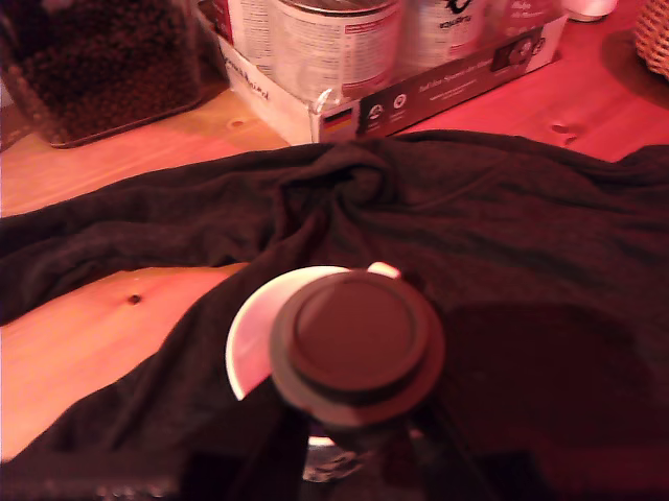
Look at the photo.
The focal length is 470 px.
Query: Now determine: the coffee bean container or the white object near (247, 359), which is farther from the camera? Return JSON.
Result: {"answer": "coffee bean container"}
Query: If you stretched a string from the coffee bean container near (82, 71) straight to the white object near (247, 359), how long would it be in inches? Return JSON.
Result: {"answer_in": 11}
